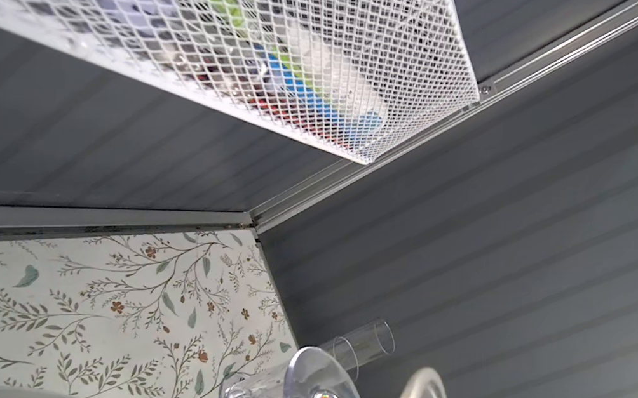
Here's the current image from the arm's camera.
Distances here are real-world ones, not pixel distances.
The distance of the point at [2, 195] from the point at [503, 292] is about 68 cm.
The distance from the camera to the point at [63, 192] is 53 cm.
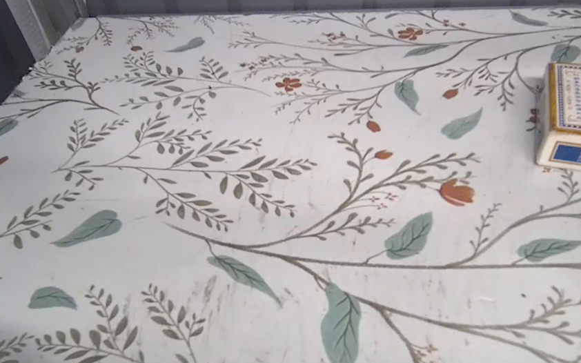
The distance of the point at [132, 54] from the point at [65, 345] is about 22 cm.
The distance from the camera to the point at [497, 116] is 26 cm.
